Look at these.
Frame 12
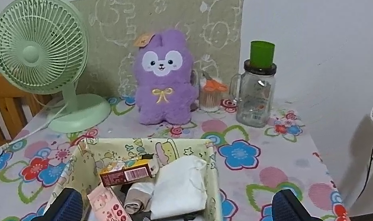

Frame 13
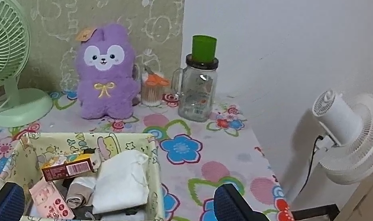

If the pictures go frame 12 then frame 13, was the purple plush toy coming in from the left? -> no
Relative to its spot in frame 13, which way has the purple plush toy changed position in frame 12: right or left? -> right
